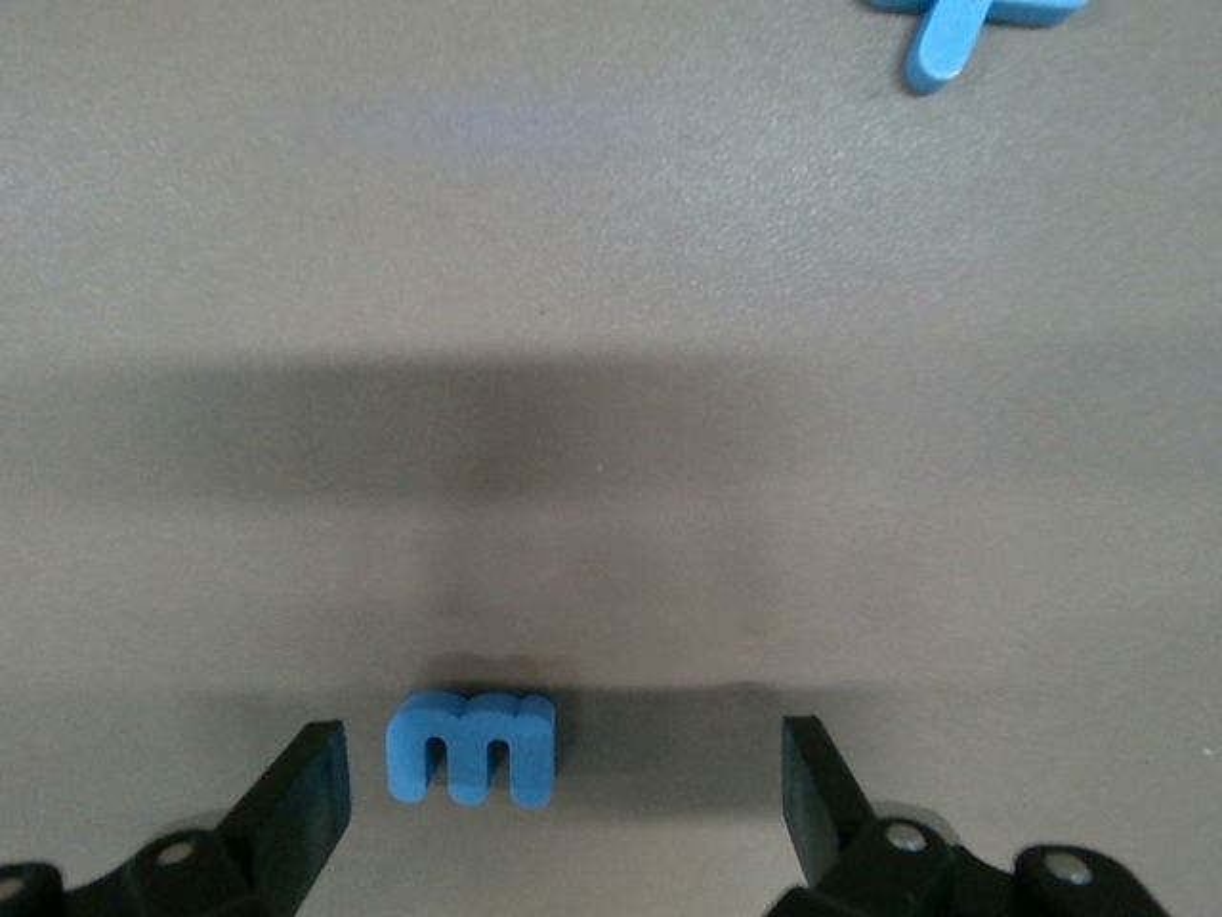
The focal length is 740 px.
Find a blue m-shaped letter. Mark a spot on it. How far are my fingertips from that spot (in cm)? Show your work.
Where the fingertips would meet: at (566, 730), depth: about 16.4 cm
Blue m-shaped letter: at (472, 749), depth: about 15.7 cm
Forward = object depth - fingertip depth = 15.7 - 16.4 = -0.7 cm
Right of the fingertips: about -2.0 cm
Down from the fingertips: about 0.2 cm
Distance = sqrt(forward^2 + right^2 + down^2) = sqrt((-0.7)^2 + (-2.0)^2 + 0.2^2) = 2.1 cm
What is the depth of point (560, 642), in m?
0.163
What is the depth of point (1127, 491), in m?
0.151
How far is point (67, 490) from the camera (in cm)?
15.9
